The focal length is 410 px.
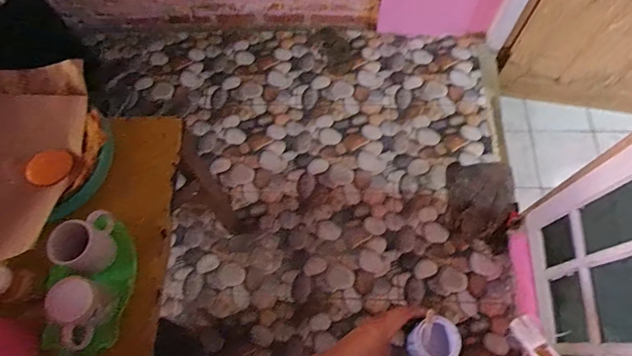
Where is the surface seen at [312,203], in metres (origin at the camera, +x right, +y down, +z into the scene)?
(-0.016, 0.103, 1.664)

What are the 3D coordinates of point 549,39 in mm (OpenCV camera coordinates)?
(1015, -601, 1786)

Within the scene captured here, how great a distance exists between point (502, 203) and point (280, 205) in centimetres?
87.1

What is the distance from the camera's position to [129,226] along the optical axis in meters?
0.864

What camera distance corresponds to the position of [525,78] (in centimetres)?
201.3

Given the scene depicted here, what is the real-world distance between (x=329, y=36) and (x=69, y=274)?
63.06 inches

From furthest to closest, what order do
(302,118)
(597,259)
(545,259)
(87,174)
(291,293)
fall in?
(302,118), (291,293), (545,259), (597,259), (87,174)

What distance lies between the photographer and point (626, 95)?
77.95 inches

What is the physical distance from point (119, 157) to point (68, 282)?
0.288 meters

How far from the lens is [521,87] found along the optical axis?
2.063 metres

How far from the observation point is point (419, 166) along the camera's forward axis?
168.4 centimetres

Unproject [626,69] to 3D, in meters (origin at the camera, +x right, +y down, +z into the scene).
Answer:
(1.401, -0.490, 1.858)

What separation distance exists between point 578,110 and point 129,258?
2.160m

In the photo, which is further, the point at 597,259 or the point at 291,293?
the point at 291,293

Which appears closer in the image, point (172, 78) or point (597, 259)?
point (597, 259)

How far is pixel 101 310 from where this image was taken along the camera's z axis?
0.750 m

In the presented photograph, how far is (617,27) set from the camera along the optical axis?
5.427 ft

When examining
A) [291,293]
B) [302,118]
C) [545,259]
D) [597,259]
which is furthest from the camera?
[302,118]

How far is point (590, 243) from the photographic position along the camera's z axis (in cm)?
105.4

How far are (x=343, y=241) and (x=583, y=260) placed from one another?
782mm

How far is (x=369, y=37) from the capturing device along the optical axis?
1.970 metres

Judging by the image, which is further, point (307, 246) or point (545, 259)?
point (307, 246)

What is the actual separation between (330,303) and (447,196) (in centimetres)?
61.8
